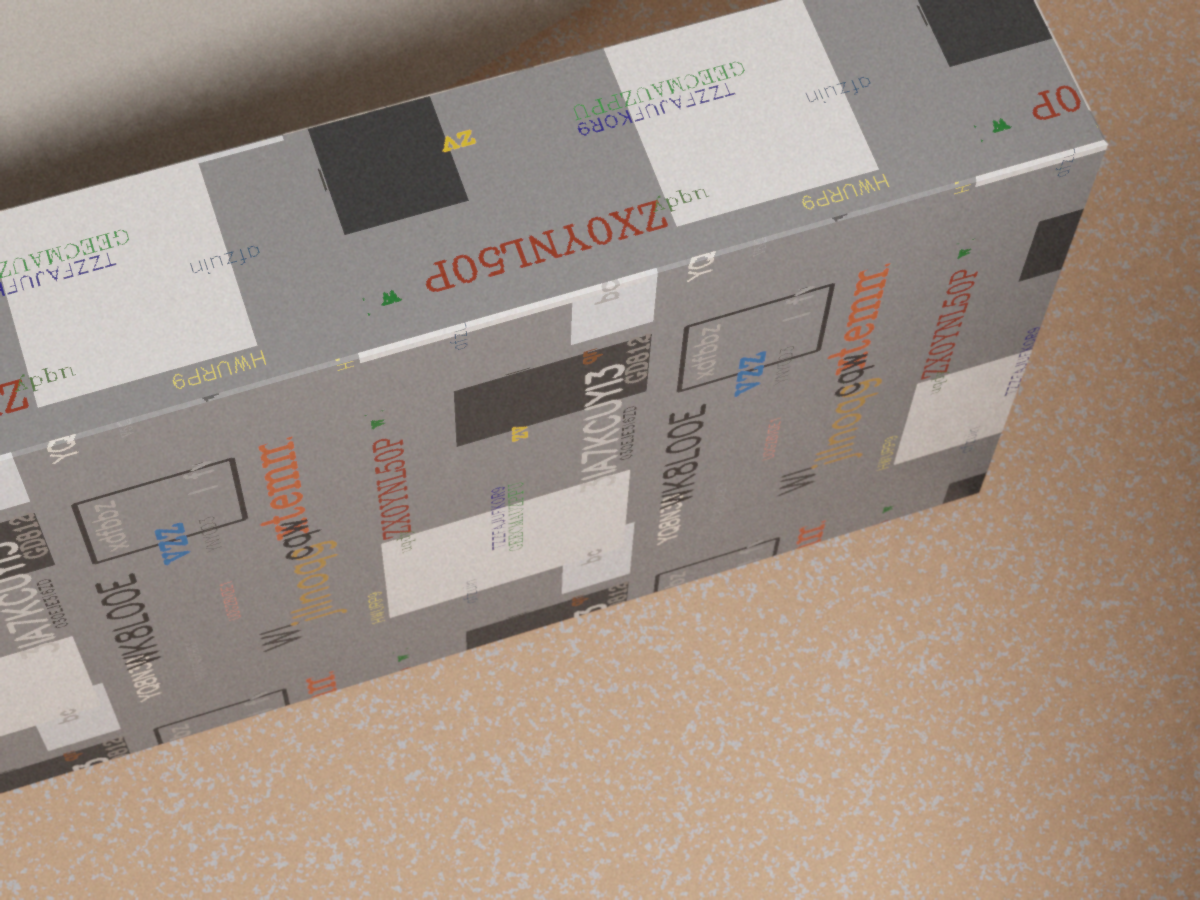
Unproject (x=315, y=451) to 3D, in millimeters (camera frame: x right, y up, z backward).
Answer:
(-61, 0, -560)

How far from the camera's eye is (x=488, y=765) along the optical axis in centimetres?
67.7

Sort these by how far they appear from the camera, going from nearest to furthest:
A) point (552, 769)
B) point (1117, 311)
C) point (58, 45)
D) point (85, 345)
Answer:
point (85, 345) < point (58, 45) < point (552, 769) < point (1117, 311)

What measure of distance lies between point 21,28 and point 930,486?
261mm

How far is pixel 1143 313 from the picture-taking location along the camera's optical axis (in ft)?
2.431

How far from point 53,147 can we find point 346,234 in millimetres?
154

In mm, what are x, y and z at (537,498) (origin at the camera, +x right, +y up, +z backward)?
(-15, -11, -620)

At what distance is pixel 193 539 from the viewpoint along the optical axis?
22.74 inches

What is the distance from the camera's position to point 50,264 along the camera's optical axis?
53.7 centimetres

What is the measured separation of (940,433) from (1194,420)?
0.098 metres

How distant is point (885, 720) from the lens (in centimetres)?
68.5

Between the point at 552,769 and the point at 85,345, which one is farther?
the point at 552,769

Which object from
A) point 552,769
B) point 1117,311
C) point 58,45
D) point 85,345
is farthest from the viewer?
point 1117,311

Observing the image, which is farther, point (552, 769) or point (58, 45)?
point (552, 769)

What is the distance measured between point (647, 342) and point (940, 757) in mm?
172

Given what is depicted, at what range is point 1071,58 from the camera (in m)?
0.778

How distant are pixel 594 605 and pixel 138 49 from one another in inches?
7.26

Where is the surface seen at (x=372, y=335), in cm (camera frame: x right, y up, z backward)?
(-4.6, 2.3, -53.2)

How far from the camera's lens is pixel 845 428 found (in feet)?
2.114

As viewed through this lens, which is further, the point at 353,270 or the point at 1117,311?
the point at 1117,311

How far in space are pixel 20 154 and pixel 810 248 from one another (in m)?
0.219

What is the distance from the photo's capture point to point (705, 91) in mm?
560

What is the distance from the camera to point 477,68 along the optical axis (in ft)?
2.528
